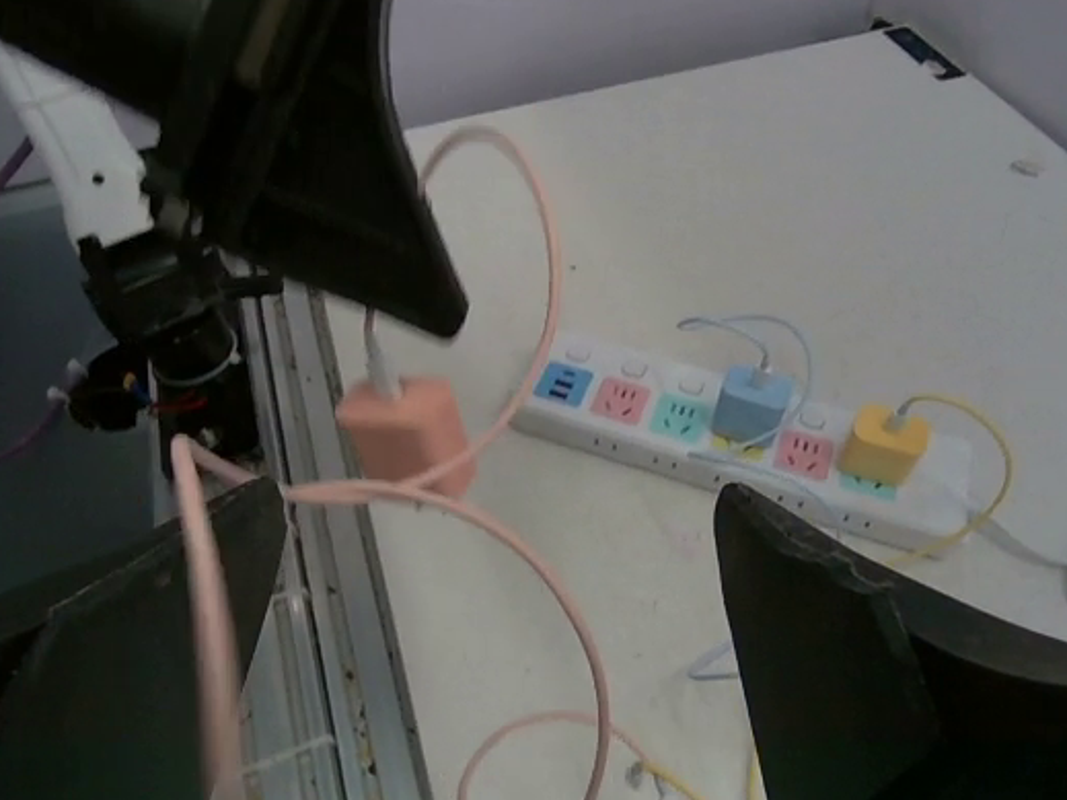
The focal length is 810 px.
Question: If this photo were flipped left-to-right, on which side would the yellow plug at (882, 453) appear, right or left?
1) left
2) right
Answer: 1

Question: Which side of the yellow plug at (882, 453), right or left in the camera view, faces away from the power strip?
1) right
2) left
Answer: 1

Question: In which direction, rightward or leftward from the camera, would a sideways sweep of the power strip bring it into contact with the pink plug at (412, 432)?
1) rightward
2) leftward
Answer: 2

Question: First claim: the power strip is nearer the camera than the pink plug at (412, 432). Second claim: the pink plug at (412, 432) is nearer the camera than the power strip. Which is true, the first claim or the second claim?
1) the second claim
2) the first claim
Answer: 1

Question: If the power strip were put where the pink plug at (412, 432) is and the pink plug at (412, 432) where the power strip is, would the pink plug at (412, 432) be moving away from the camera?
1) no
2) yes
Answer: 2

